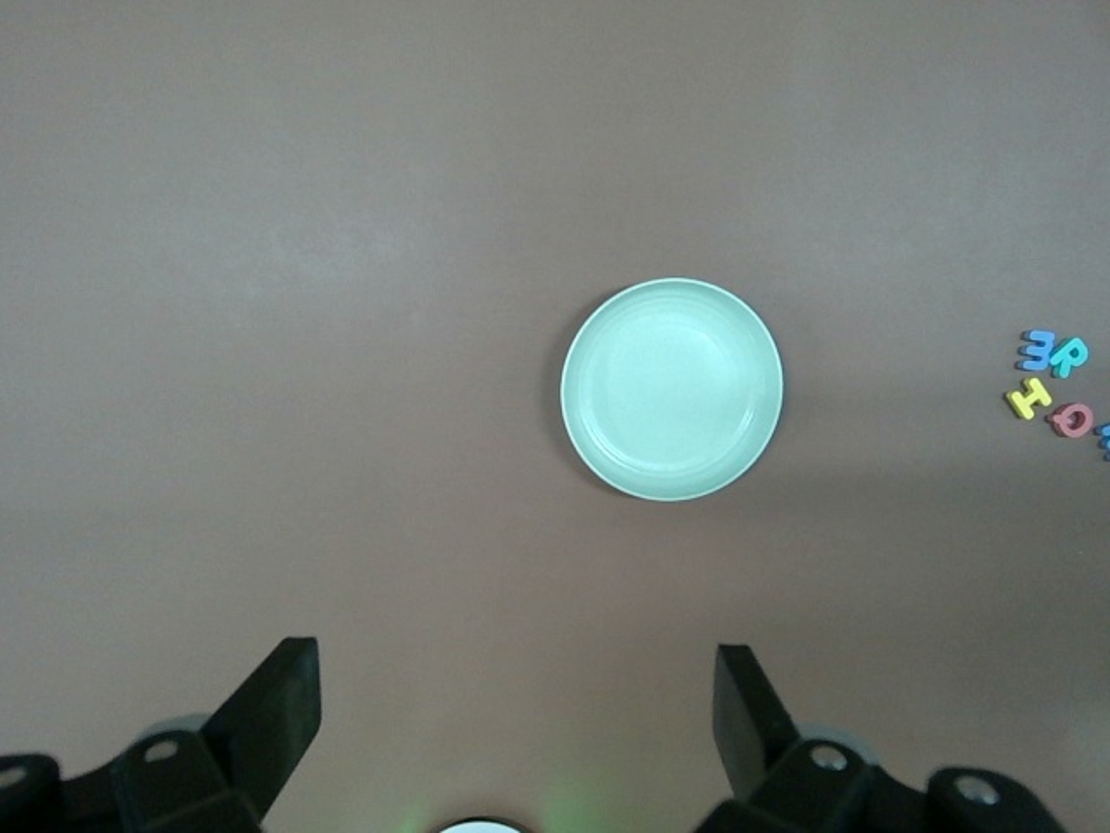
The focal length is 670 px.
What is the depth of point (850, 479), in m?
0.645
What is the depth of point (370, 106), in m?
0.574
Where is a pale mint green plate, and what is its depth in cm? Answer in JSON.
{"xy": [672, 372], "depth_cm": 61.6}
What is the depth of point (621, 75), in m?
0.577
